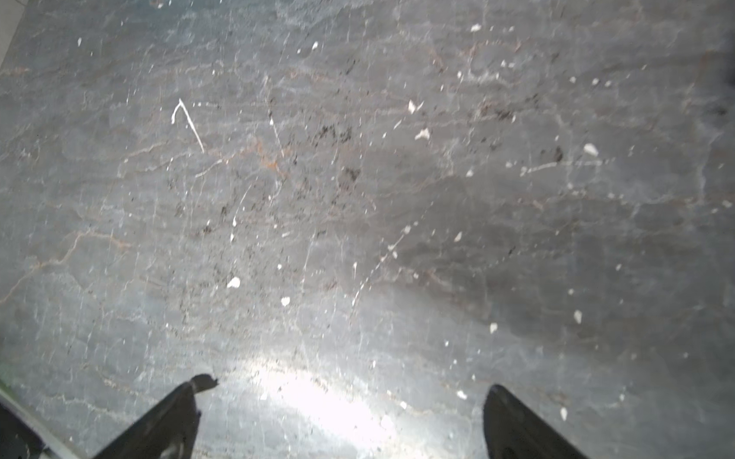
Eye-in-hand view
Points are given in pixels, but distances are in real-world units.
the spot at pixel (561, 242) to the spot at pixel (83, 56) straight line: 54 cm
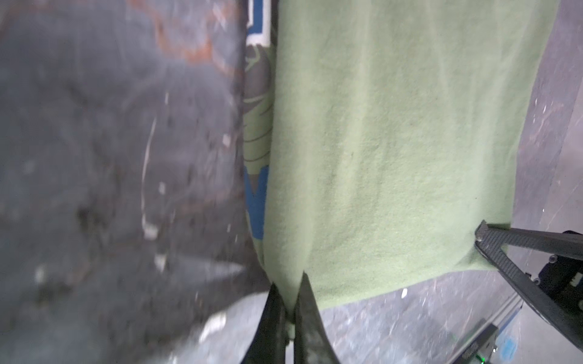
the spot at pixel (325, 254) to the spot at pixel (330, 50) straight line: 9 cm
